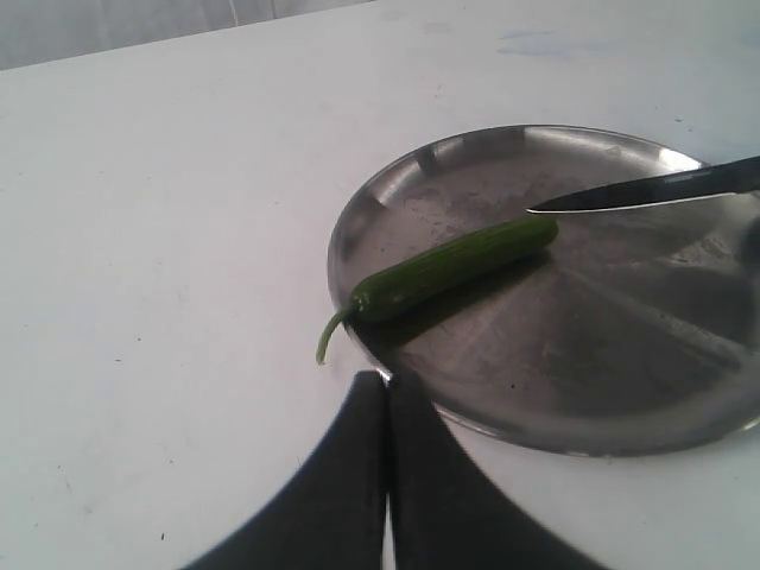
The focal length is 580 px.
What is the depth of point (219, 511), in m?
0.237
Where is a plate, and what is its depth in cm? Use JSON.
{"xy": [610, 344], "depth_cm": 28.1}
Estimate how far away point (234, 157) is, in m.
0.460
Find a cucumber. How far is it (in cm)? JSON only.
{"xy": [470, 255], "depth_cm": 31.0}
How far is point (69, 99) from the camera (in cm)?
56.9
